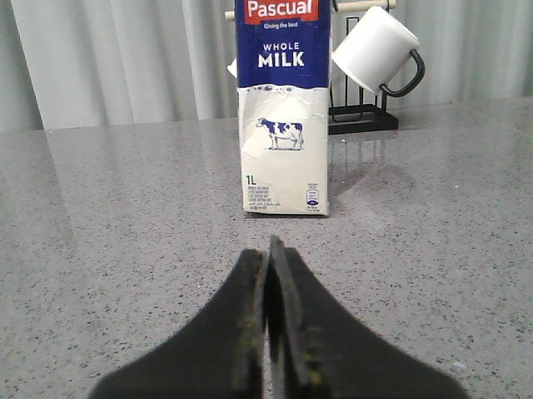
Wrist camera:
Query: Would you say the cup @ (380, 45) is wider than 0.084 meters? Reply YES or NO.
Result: YES
